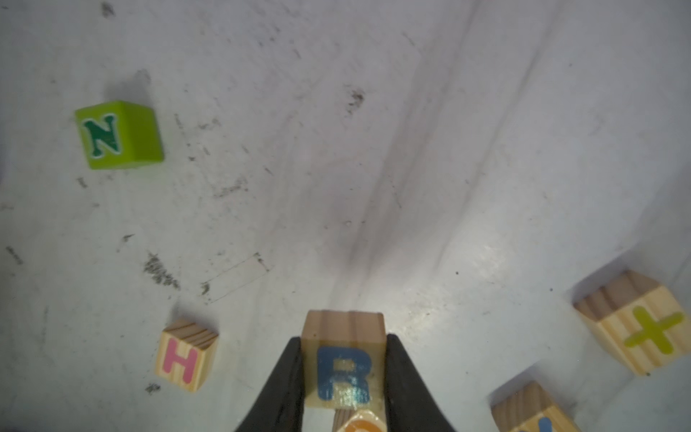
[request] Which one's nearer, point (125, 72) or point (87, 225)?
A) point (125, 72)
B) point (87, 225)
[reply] A) point (125, 72)
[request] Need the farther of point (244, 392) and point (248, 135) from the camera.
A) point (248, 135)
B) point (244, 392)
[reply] B) point (244, 392)
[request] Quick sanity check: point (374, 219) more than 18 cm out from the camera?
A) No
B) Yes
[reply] A) No
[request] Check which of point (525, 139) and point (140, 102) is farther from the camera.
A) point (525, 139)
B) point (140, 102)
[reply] B) point (140, 102)
